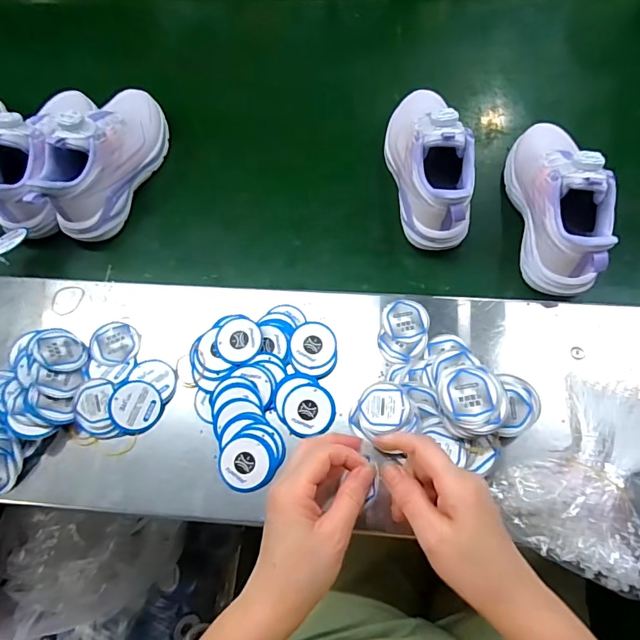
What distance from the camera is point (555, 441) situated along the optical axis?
42.1cm

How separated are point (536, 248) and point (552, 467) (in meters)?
0.23

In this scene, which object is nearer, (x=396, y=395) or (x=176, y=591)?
(x=396, y=395)

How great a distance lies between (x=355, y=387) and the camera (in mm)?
445

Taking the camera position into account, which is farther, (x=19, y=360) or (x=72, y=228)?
(x=72, y=228)

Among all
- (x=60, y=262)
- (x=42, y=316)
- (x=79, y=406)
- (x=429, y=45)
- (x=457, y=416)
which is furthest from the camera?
(x=429, y=45)

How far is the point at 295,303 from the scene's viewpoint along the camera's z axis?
0.48 metres

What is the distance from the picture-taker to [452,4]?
2.291 ft

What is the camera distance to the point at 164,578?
2.317 feet

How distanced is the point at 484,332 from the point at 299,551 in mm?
287

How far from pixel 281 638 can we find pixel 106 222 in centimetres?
46.1

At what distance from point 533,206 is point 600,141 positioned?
0.654 ft

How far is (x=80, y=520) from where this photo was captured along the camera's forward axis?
63.8 centimetres

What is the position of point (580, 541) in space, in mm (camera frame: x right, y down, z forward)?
(211, 180, 364)

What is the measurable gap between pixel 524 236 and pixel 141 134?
1.573 ft

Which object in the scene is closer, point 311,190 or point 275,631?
point 275,631

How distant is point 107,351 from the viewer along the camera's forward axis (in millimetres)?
464

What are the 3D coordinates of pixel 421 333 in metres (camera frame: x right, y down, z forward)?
(0.105, 0.014, 0.462)

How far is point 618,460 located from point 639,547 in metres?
0.07

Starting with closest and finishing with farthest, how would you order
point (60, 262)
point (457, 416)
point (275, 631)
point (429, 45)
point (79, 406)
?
point (275, 631) → point (457, 416) → point (79, 406) → point (60, 262) → point (429, 45)

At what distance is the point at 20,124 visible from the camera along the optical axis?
50.0cm

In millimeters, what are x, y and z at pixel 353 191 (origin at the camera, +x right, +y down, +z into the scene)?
(42, -161, 565)

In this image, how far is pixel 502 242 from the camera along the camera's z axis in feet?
1.77
